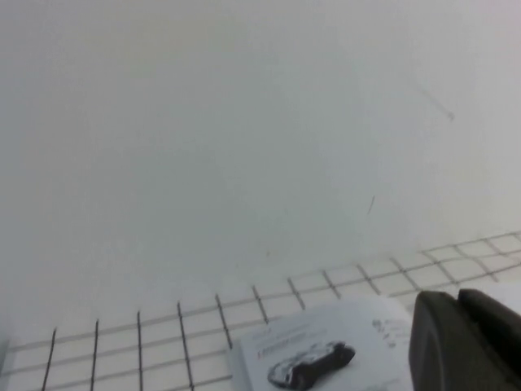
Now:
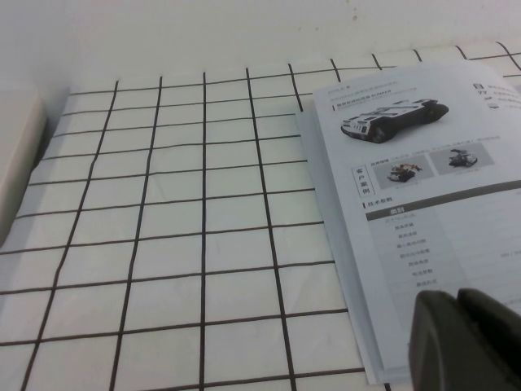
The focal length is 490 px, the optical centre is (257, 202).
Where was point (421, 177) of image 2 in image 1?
out of view
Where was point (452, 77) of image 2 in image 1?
[355, 314]
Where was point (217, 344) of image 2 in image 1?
out of view
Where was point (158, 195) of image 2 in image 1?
out of view
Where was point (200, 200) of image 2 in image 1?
out of view
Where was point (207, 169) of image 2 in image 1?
out of view
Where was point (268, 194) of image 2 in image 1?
out of view
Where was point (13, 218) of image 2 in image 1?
out of view
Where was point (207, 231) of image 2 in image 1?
out of view
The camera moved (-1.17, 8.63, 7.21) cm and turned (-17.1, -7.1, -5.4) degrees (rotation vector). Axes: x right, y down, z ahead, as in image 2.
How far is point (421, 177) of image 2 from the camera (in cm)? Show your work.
Same point in image 1: out of view, so can't triangulate
Depth ≈ 35.7 cm
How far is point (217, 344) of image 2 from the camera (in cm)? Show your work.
Same point in image 1: out of view, so can't triangulate
Depth ≈ 29.7 cm
